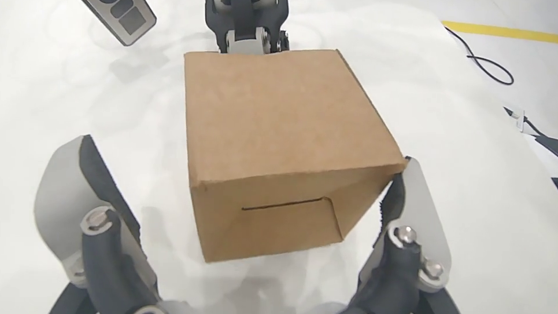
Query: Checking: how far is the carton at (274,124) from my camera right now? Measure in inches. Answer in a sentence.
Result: The carton at (274,124) lies at roughly 4.3 in from the camera.
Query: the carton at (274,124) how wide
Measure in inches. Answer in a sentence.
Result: For the carton at (274,124), the width is 3.1 in.
